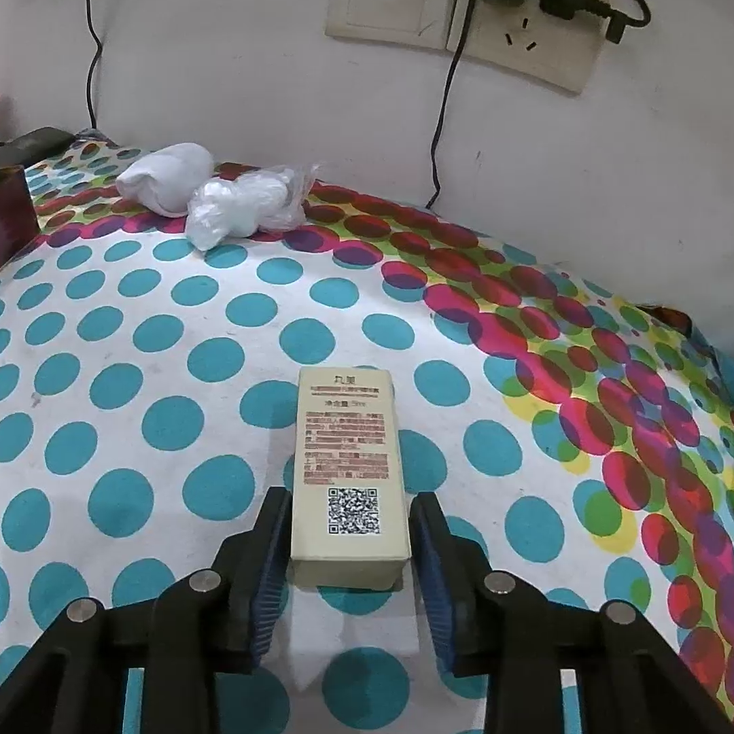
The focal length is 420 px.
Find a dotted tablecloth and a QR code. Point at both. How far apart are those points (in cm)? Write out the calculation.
Dotted tablecloth: at (81, 412), depth ~ 14.2 cm
QR code: at (353, 511), depth ~ 10.2 cm
Gap in the image plane ~ 11.1 cm
Depth gap = 14.2 - 10.2 = 4.0 cm
Straight-line distance = sqrt(gap in the image plane**2 + depth gap**2) = sqrt(11.1**2 + 4.0**2) = 11.8 cm
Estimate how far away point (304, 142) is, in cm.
27.7
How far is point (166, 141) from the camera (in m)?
0.324
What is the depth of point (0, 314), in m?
0.173
